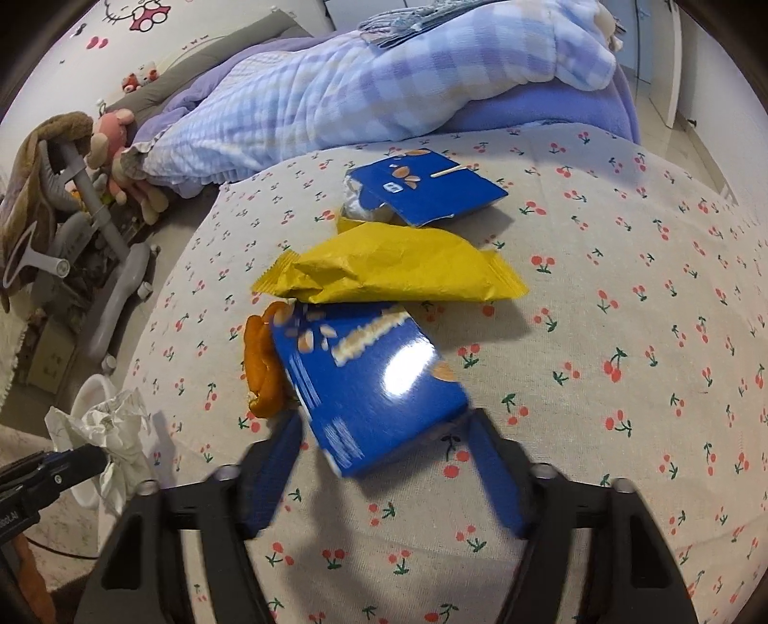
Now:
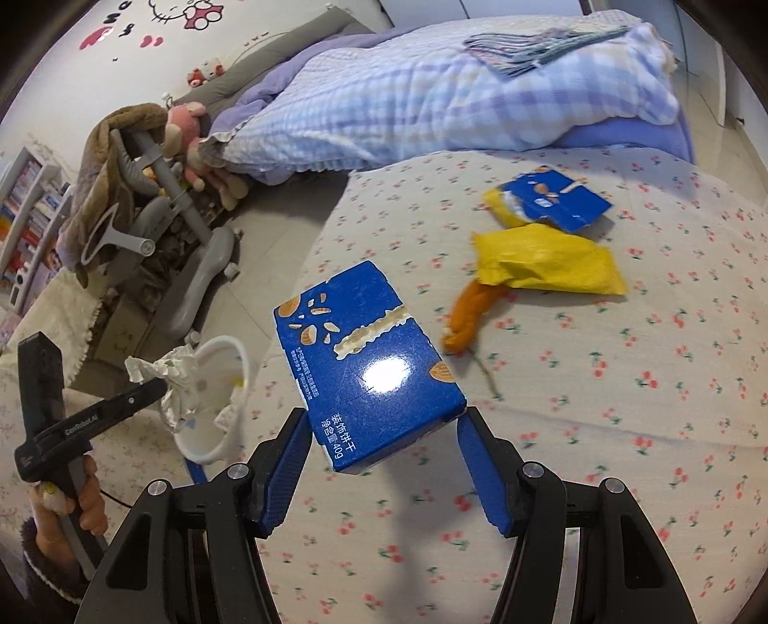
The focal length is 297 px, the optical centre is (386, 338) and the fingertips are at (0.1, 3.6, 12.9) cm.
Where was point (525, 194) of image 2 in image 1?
[373, 178]
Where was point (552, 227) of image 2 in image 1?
[398, 222]
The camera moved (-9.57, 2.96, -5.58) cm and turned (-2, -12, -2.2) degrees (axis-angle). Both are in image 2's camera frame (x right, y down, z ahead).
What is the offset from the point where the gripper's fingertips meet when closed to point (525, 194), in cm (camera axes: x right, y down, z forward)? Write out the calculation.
Same point in image 1: (373, 178)
Lens distortion: too large to triangulate
Depth: about 22.5 cm
Right of the camera: about 12.6 cm
Down from the camera: about -13.1 cm
From the fingertips = (right, down, depth) - fingertips = (12.6, -13.1, 22.5) - (0.1, 3.6, 12.9) = (12.5, -16.7, 9.6) cm
Between the fingers? no
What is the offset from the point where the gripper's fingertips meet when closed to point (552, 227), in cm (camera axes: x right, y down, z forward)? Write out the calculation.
Same point in image 1: (398, 222)
Lens distortion: too large to triangulate
Depth: about 20.5 cm
Right of the camera: about 13.7 cm
Down from the camera: about -9.2 cm
From the fingertips = (right, down, depth) - fingertips = (13.7, -9.2, 20.5) - (0.1, 3.6, 12.9) = (13.6, -12.8, 7.6) cm
Between the fingers? no
